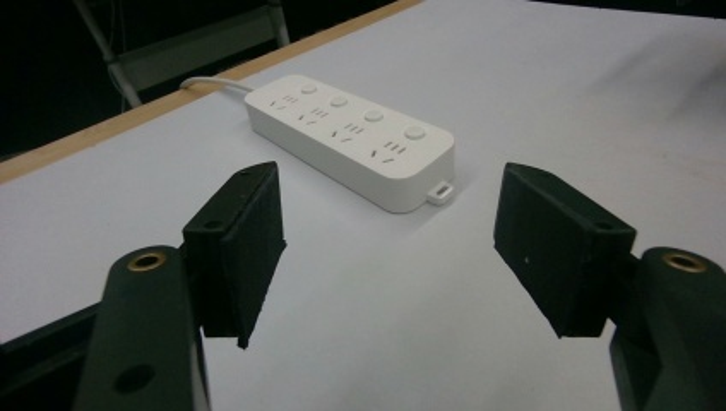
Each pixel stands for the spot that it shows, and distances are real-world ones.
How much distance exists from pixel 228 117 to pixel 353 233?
22.5cm

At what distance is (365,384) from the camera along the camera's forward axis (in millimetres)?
176

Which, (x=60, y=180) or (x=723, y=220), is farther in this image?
(x=60, y=180)

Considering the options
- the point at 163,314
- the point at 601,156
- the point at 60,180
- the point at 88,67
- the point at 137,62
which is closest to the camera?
the point at 163,314

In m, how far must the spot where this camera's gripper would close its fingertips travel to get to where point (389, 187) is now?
0.14

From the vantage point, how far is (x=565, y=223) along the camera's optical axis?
0.08 metres

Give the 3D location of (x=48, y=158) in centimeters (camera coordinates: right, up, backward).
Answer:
(-32.1, 4.8, -37.6)

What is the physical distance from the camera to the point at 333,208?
27.1cm

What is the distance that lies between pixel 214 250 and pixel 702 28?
23.50 inches

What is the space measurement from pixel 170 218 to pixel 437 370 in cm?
22.2

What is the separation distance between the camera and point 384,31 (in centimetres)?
54.5

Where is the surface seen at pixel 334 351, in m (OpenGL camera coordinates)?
(-0.015, -0.075, -0.190)

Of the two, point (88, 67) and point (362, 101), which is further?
point (88, 67)

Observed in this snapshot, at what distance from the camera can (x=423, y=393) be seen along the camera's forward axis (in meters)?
0.17

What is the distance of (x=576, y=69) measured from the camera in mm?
391

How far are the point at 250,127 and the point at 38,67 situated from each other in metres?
1.37

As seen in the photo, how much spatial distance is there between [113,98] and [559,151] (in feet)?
5.45

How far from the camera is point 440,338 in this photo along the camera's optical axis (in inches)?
7.46

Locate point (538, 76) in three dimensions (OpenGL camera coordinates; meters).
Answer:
(0.184, 0.136, -0.389)

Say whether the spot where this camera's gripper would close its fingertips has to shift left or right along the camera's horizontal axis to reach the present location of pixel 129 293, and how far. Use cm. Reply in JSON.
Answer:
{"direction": "left", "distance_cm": 4.6}

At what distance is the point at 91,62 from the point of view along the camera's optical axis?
4.394 ft

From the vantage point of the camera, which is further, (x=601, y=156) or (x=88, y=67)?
(x=88, y=67)

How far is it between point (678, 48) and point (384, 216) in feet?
1.31

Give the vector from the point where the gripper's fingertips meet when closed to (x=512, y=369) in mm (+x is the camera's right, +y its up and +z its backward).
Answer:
(66, -81, -66)

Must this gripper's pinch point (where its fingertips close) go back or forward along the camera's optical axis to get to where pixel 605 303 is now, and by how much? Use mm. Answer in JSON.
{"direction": "back", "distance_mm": 29}

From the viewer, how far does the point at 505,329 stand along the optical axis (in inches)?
7.43

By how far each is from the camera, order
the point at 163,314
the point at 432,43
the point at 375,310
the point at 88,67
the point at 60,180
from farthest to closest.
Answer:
the point at 88,67 > the point at 432,43 > the point at 60,180 > the point at 375,310 > the point at 163,314
